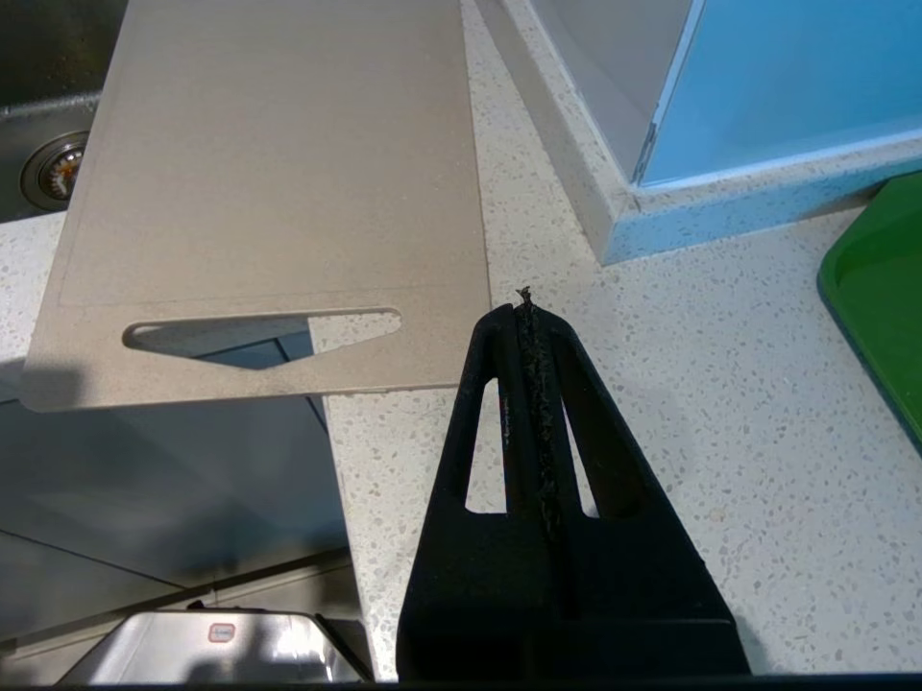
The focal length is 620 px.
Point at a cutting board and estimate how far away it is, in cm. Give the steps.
Position in the image: (275, 198)
Edges: (70, 206), (478, 182)
Apparent size = sqrt((478 - 70)^2 + (206 - 182)^2) = 409 px
Physical size ≈ 25.5 cm
Depth = focal length * physical size / apparent size = 620 * 25.5 / 409 = 38.7 cm
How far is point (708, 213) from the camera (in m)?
0.353
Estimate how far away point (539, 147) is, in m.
0.412
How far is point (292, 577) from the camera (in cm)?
110.9
